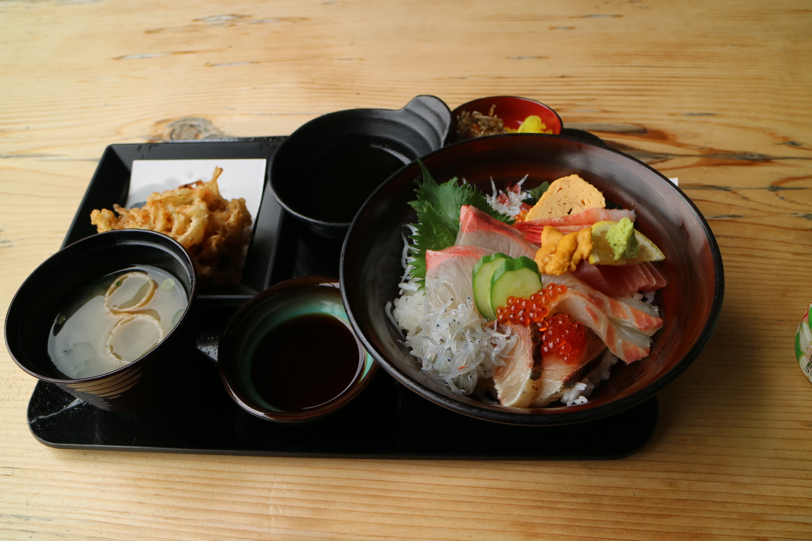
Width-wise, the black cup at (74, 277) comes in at 10.4 cm.
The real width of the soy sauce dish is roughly 8.4 cm.
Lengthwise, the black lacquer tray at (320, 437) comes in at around 36.3 cm.
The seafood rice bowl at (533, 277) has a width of 21.0 cm.
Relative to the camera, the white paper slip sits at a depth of 47.9 cm.
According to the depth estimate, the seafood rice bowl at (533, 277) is 30.9 cm from the camera.
